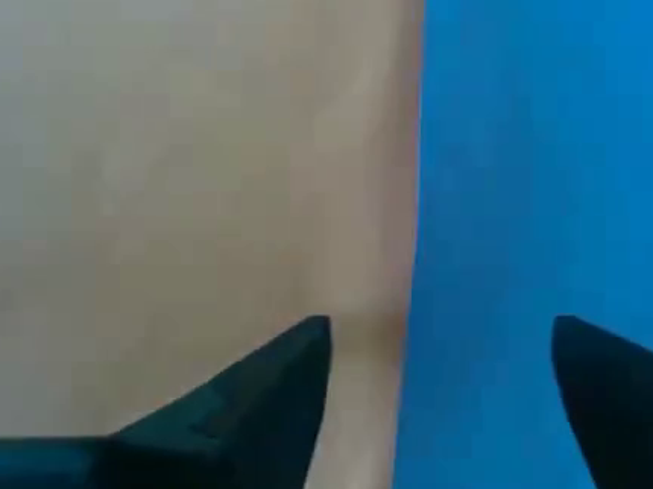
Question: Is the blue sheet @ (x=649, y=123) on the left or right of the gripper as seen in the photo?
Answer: Right.

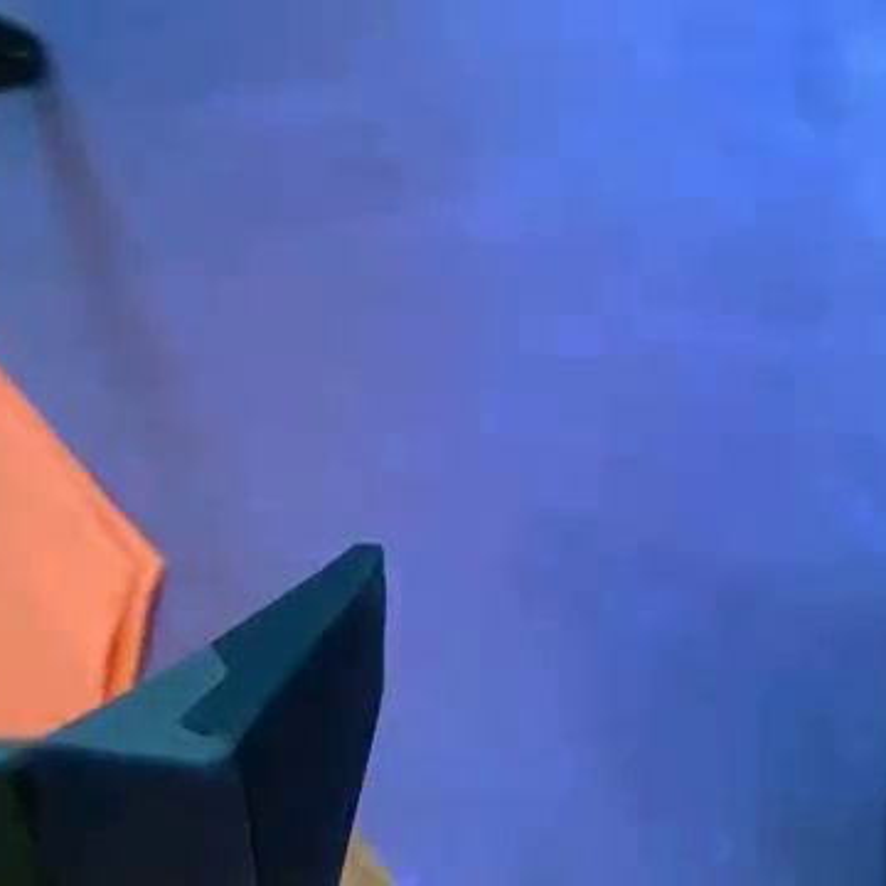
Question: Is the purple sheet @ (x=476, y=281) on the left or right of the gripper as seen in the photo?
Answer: Left.

